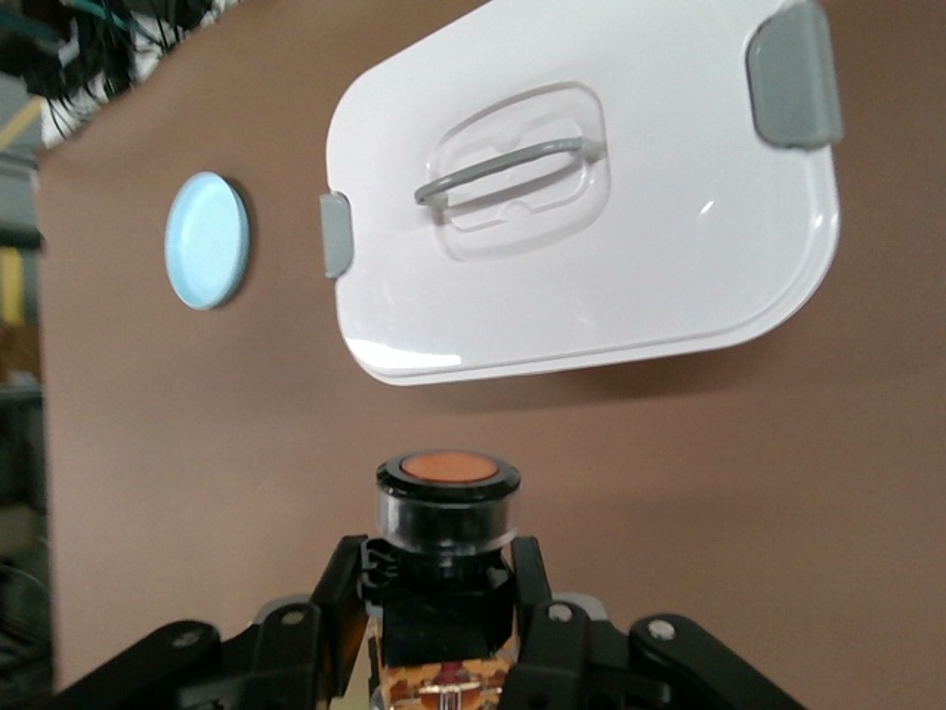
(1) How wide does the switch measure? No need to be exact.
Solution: The switch is approximately 3 centimeters in width.
